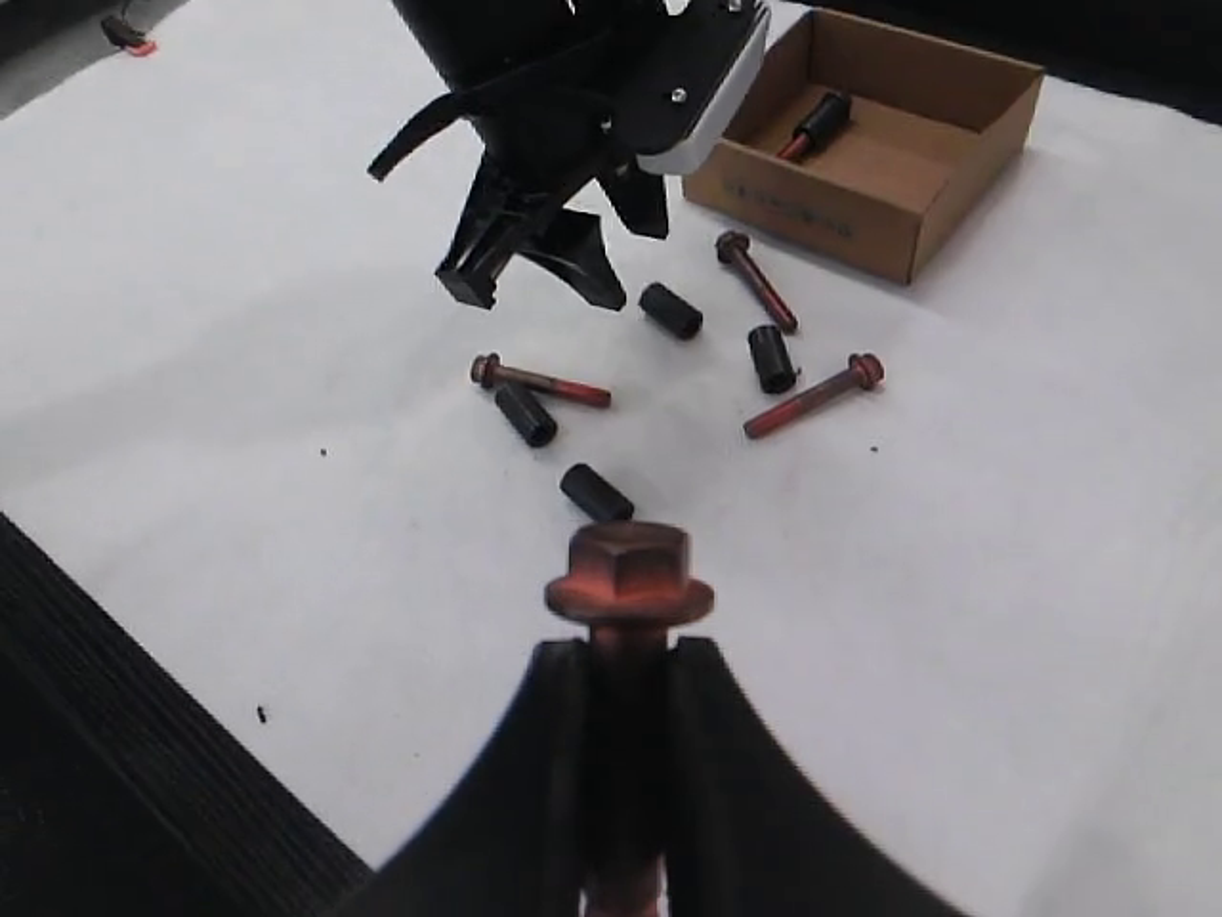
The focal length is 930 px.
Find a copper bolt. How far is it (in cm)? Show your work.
Position in the image: (863, 373)
Opposite edges: (747, 422), (880, 364)
Size in the image = √((880 − 747)² + (422 − 364)²) = 145 px
Actual size ≈ 7.1 cm
Depth = focal length × actual size ÷ size in the image = 930 × 7.1 ÷ 145 = 45.5 cm
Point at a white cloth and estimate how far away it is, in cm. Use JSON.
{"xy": [965, 619], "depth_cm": 38.4}
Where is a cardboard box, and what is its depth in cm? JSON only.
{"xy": [944, 109], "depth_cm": 56.7}
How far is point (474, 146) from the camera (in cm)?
61.1
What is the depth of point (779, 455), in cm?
44.2
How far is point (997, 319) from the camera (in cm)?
47.7
